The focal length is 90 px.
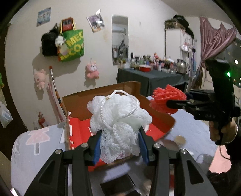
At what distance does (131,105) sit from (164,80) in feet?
3.639

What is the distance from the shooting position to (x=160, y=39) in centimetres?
150.0

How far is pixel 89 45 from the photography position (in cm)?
102.1

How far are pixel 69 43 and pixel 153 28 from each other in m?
1.573

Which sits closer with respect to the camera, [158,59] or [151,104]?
[151,104]

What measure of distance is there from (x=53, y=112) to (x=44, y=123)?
0.282 metres

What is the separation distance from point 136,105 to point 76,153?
0.279ft

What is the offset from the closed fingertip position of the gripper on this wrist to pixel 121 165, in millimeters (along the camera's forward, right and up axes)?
(107, 4, -151)

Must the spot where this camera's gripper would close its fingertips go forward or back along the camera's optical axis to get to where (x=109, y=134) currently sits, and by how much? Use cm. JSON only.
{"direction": "back", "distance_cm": 3.5}

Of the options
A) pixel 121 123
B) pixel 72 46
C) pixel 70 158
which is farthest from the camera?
pixel 72 46

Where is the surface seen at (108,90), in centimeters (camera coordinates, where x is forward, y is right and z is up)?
(40.8, -5.3, 6.5)

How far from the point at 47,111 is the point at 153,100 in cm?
151.8

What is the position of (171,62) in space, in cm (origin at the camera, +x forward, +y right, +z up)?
(137.9, 91.9, 77.9)

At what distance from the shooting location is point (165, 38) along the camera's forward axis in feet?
5.007

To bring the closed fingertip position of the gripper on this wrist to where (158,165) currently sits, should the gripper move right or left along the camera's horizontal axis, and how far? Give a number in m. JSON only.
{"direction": "right", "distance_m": 0.027}

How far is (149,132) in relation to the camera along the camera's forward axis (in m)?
0.348

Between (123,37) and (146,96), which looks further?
(123,37)

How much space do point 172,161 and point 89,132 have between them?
345mm

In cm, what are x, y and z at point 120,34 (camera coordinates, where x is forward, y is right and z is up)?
(113.2, -1.0, 107.8)

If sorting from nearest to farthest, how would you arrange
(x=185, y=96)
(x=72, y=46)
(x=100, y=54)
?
(x=185, y=96) < (x=72, y=46) < (x=100, y=54)

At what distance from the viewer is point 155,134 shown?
340 mm

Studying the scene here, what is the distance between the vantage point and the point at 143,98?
0.444m

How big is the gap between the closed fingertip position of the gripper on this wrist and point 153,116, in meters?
0.310

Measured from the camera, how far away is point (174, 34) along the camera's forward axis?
1.275m

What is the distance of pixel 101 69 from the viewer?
1.289 metres

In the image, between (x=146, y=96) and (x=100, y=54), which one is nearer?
(x=146, y=96)

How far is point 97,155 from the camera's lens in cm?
7.4
